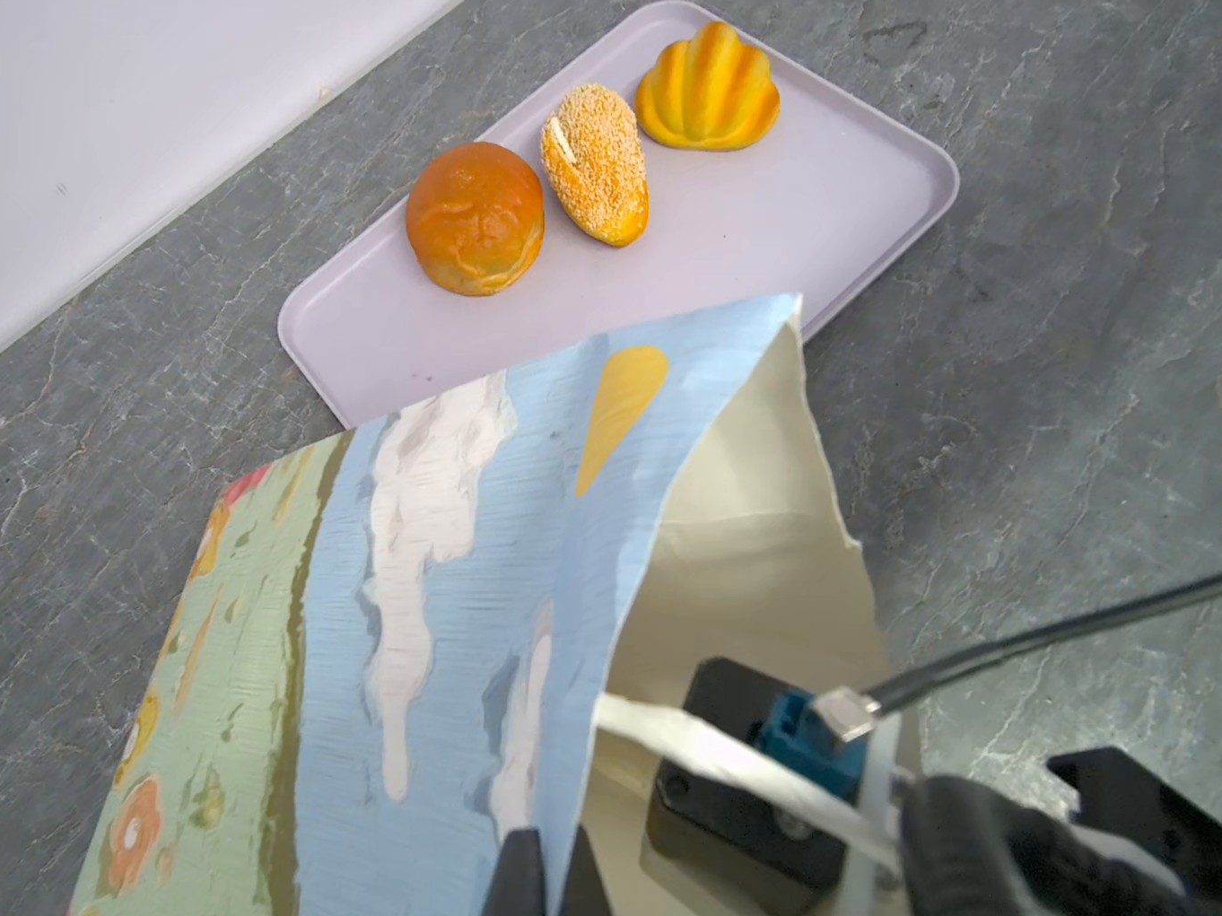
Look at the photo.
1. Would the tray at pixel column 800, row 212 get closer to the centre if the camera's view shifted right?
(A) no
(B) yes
(B)
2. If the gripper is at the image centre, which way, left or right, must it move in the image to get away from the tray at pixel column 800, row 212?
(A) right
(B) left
(B)
